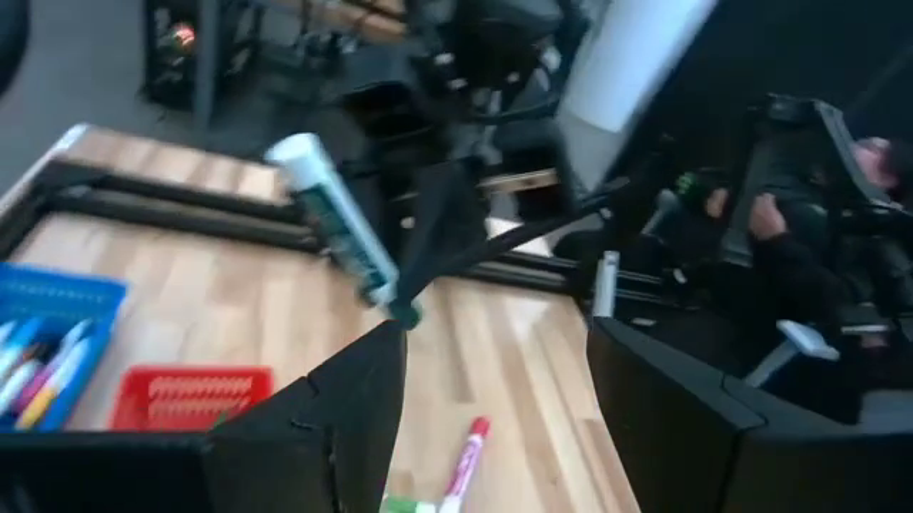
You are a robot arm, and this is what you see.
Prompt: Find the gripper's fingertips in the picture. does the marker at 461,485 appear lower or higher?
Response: In the picture, the marker at 461,485 appears lower than the gripper's fingertips.

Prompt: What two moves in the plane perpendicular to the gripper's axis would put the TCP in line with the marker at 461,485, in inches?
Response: Move the gripper 0.4 in left and 12.0 in down.

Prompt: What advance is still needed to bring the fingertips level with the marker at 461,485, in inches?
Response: About 10.0 in.

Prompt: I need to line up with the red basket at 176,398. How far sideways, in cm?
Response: Something like 25.8 cm left.

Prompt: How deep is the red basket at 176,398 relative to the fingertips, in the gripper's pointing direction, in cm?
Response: The red basket at 176,398: 23.7 cm.

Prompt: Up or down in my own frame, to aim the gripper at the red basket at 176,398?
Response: Go down.

